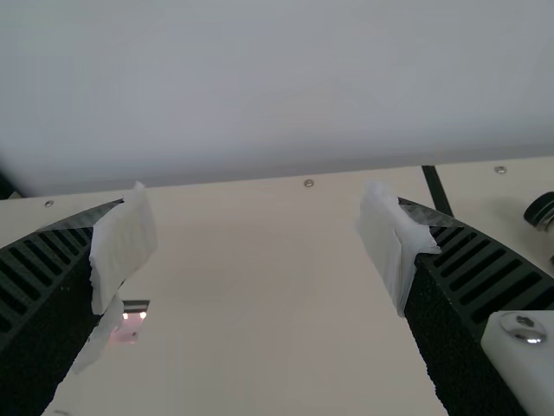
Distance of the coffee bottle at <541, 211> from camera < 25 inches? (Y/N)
Y
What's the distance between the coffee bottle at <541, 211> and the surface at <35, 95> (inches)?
26.1 inches
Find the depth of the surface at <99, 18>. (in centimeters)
41.3 centimeters
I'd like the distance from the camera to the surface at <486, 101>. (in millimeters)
457 millimeters
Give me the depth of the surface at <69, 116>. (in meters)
0.515 meters
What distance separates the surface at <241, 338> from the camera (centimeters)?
35.6 centimeters
